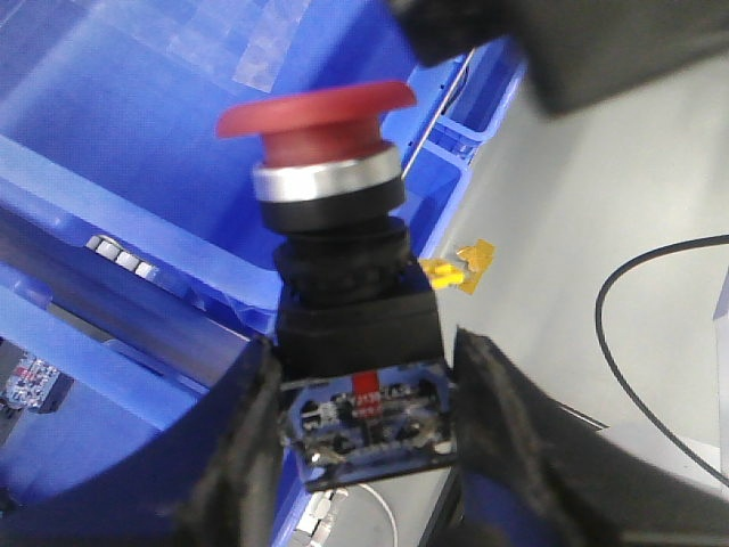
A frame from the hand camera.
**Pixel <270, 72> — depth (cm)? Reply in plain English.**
The distance from the camera to pixel <270, 72> is 43.8 cm.

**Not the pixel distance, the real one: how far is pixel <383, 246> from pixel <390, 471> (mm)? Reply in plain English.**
Pixel <383, 246> and pixel <390, 471> sit about 49 mm from each other.

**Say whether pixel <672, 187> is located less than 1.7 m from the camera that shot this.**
Yes.

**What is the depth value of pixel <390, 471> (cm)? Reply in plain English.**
In this image, the depth of pixel <390, 471> is roughly 12.2 cm.

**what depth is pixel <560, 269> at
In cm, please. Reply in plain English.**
Seen from the camera, pixel <560, 269> lies at a depth of 123.7 cm.

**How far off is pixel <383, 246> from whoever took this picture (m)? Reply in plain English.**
In this image, the depth of pixel <383, 246> is roughly 0.113 m.

